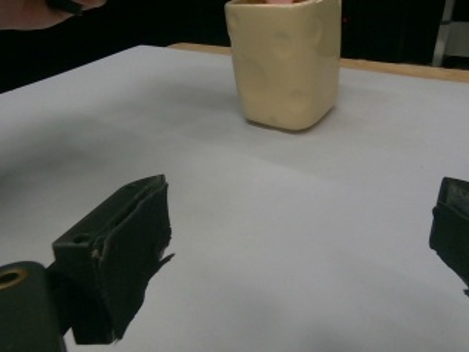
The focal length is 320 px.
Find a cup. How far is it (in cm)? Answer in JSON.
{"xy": [285, 62], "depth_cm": 25.8}
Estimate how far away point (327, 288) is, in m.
0.17
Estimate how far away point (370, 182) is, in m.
0.23
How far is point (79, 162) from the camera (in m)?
0.30
